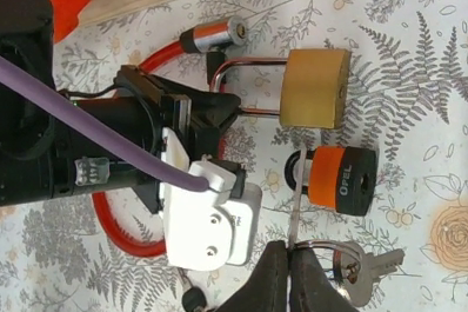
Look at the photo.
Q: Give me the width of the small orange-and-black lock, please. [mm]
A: 41 millimeters
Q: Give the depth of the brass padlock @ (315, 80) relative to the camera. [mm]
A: 355 millimeters
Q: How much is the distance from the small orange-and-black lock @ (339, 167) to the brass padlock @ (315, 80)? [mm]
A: 64 millimeters
